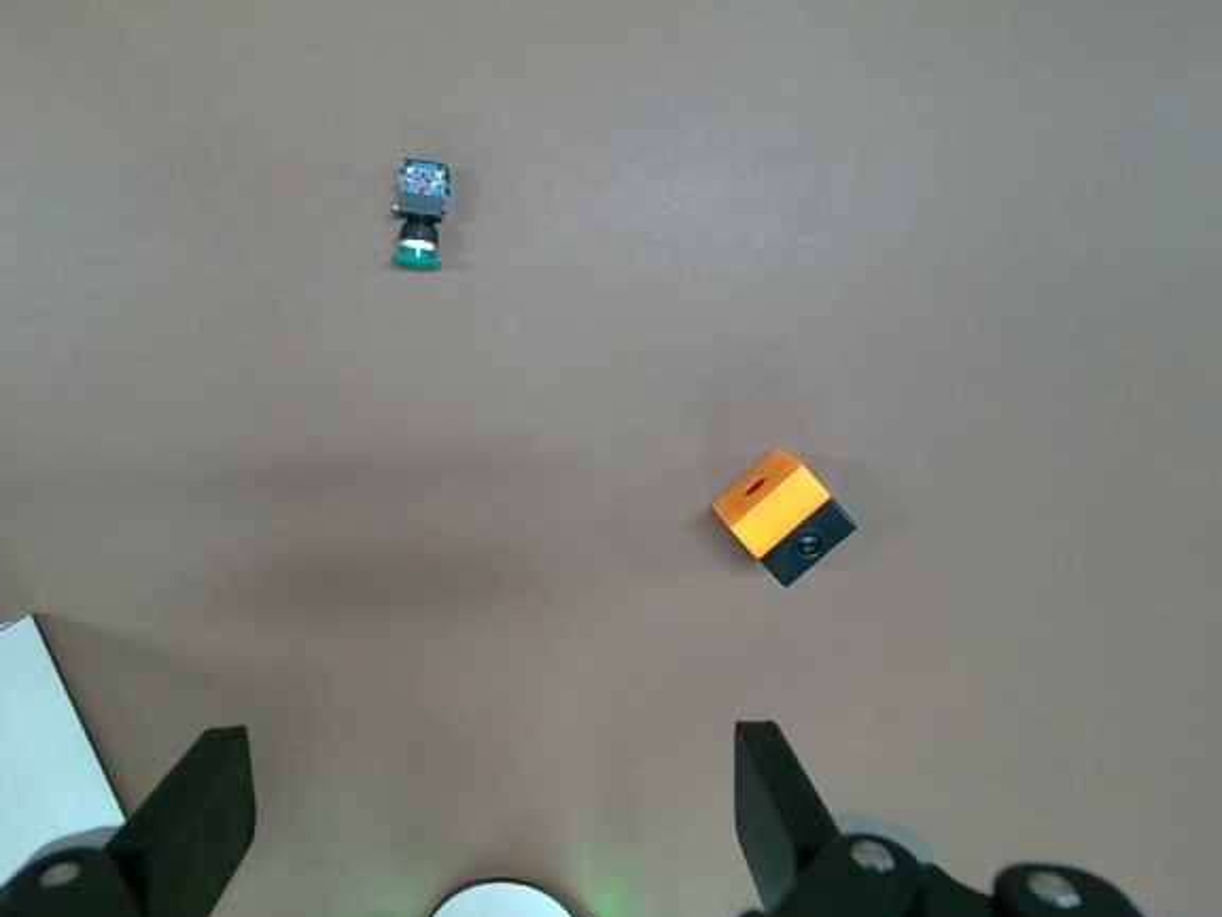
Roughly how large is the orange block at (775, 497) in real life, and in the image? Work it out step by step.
True span ≈ 7.2 cm
Endpoints: (734, 534), (807, 469)
Span in the image = √((807 − 734)² + (534 − 469)²) = 98 px
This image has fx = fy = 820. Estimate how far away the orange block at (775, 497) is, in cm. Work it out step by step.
Depth = focal length × true span / span in the image = 820 × 7.2 / 98 = 60.2 cm
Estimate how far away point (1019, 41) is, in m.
0.621
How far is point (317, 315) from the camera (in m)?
0.662
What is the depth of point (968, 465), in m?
0.674
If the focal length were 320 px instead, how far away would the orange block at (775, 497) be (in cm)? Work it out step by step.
Depth = focal length × true span / span in the image = 320 × 7.2 / 98 = 23.5 cm
